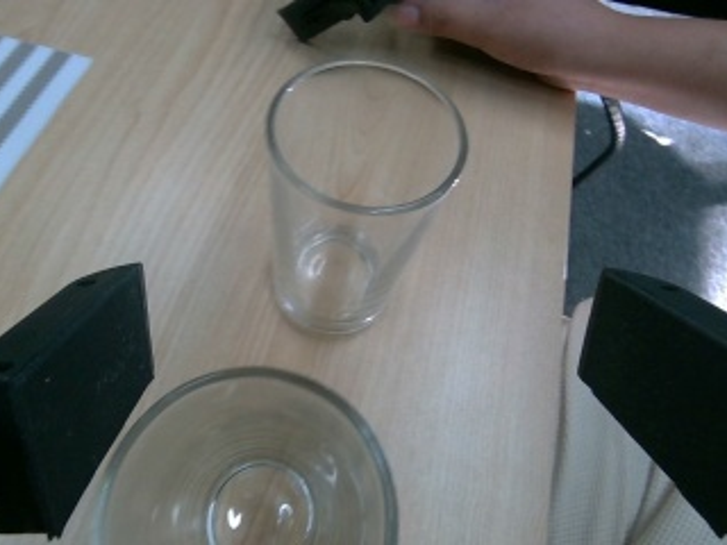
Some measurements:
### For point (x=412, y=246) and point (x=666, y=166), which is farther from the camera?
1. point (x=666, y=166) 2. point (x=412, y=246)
1

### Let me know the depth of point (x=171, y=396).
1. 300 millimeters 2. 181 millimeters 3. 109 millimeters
3

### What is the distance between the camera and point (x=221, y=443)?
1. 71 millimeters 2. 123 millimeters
2

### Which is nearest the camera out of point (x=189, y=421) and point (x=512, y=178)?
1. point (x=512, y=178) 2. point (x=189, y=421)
2

